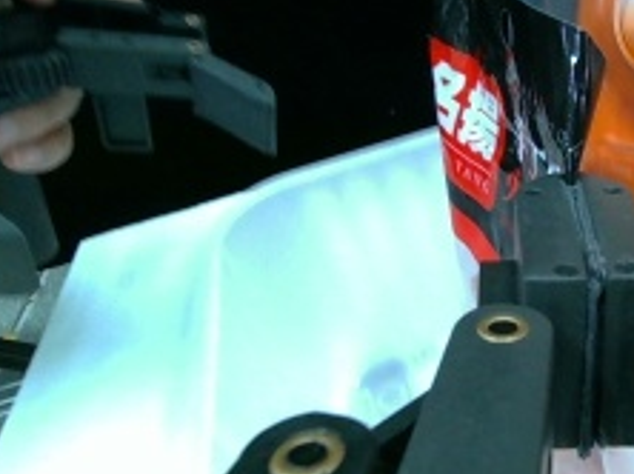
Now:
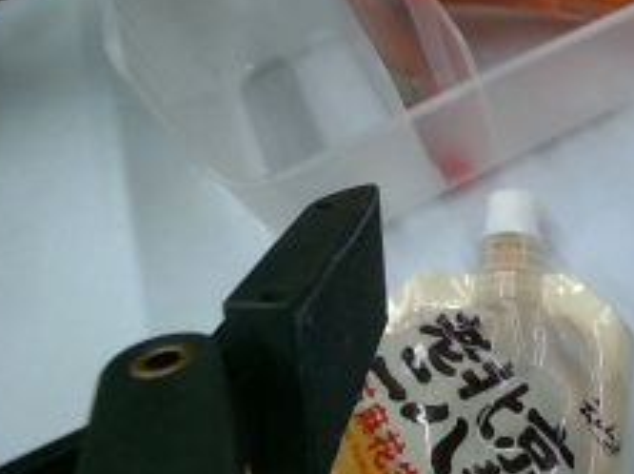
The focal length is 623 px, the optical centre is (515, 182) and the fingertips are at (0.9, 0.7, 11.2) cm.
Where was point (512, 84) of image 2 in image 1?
out of view
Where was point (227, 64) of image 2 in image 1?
[337, 363]
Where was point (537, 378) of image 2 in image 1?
out of view
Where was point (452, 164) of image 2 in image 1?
out of view
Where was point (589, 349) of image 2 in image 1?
out of view
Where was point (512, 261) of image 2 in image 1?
out of view
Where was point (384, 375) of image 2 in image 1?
out of view
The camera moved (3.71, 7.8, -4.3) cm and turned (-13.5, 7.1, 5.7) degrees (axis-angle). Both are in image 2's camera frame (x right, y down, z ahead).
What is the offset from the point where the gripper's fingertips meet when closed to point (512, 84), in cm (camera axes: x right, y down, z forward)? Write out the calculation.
In image 1: out of view, so can't triangulate
Estimated depth ≈ 19.8 cm
Right of the camera = (x - centre x) * depth / focal length = (512 - 515) * 19.8 / 623 = -0.1 cm
Down from the camera = (y - centre y) * depth / focal length = (84 - 182) * 19.8 / 623 = -3.1 cm
Offset = (right, down, depth) - fingertips = (-0.1, -3.1, 19.8) - (0.9, 0.7, 11.2) = (-1.0, -3.8, 8.6) cm
Between the fingers? no
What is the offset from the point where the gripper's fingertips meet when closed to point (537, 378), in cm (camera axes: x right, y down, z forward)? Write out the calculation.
In image 1: out of view, so can't triangulate
Estimated depth ≈ 17.4 cm
Right of the camera = (x - centre x) * depth / focal length = (537 - 515) * 17.4 / 623 = 0.6 cm
Down from the camera = (y - centre y) * depth / focal length = (378 - 182) * 17.4 / 623 = 5.5 cm
Offset = (right, down, depth) - fingertips = (0.6, 5.5, 17.4) - (0.9, 0.7, 11.2) = (-0.3, 4.8, 6.2) cm
Between the fingers? no
